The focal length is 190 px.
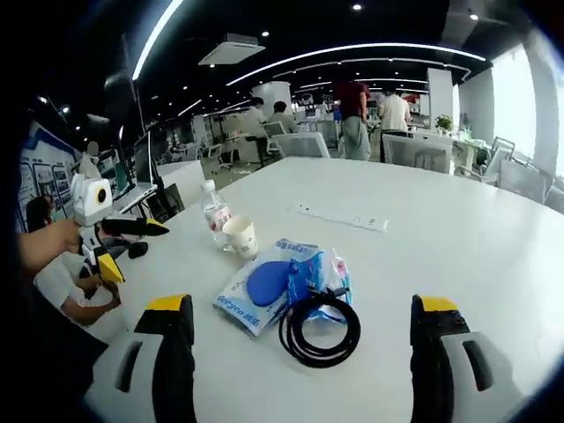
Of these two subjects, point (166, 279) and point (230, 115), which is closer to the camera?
point (166, 279)

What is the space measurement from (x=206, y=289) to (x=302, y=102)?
3878mm

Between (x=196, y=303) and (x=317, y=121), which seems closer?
(x=196, y=303)

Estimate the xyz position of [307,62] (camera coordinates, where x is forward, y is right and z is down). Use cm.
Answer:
(391.8, 27.7, -429.3)

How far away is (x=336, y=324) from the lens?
0.842ft

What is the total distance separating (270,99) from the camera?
467.2 centimetres

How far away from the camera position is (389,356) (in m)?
0.189

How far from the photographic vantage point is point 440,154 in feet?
2.552

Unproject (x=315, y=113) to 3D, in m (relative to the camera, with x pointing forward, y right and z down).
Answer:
(3.311, 0.355, -2.034)

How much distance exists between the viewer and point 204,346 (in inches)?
9.05

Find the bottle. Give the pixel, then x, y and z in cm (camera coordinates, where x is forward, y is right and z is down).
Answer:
(214,211), at (39.2, -18.8, -0.8)

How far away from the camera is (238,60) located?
272.2 centimetres

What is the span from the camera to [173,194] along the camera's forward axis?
1763mm

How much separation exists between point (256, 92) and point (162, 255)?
5861 mm

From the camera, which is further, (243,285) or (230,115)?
(230,115)

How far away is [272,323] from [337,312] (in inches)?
4.25

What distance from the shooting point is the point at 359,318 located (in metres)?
0.258

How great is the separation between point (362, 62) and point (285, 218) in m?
5.734
